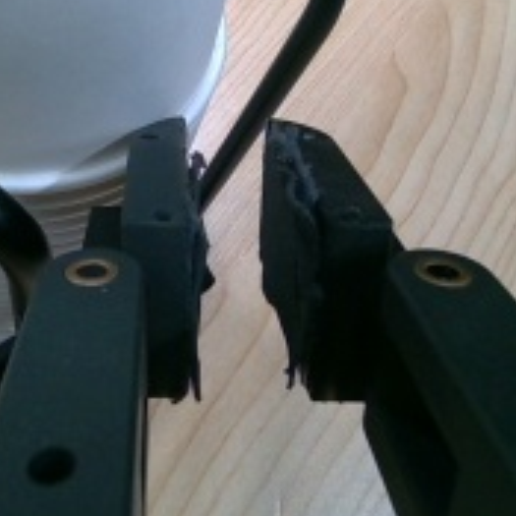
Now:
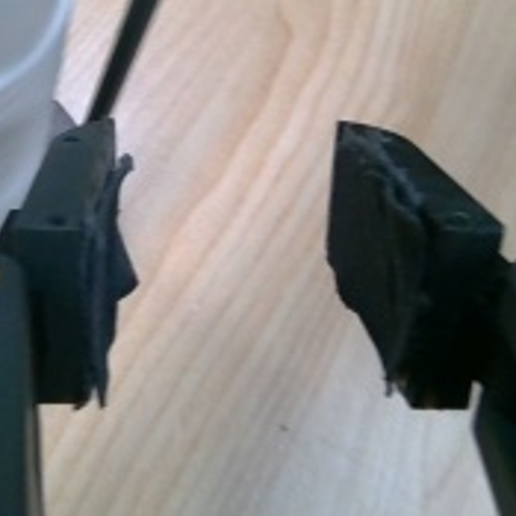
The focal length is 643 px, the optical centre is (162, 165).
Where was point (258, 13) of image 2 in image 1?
[371, 62]
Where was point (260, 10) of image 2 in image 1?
[374, 59]
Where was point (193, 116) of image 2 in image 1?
hidden
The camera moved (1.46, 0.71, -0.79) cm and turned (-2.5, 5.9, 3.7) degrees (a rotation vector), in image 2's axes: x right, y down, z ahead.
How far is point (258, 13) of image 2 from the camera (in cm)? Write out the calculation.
Match in image 1: (371, 62)
Lens distortion: small
Without the rotation = (371, 62) rotated by (2.5, -5.9, -3.7) degrees = (294, 25)
Shift in x = 294 - 258 = 36 px
Pixels from centre = 294 - 162 = 132 px
Depth = (focal length * move right - pixels from centre * move ahead) / shift = (643 * 1.46 - 132 * (-0.79)) / 36 = (938.78 - (-104.28)) / 36 = 1043.06 / 36 = 29.0 cm
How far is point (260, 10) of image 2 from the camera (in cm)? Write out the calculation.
Match in image 1: (374, 59)
Lens distortion: small
Without the rotation = (374, 59) rotated by (2.5, -5.9, -3.7) degrees = (296, 22)
Shift in x = 296 - 260 = 36 px
Pixels from centre = 296 - 162 = 134 px
Depth = (focal length * move right - pixels from centre * move ahead) / shift = (643 * 1.46 - 134 * (-0.79)) / 36 = (938.78 - (-105.86)) / 36 = 1044.64 / 36 = 29.0 cm
